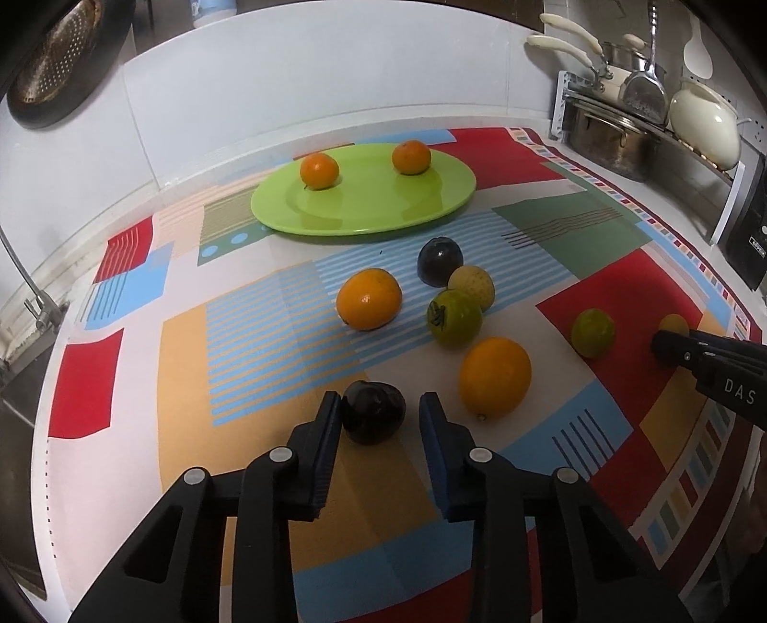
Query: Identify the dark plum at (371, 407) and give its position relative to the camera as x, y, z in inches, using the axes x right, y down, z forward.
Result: (-0.1, 1.2, 4.2)
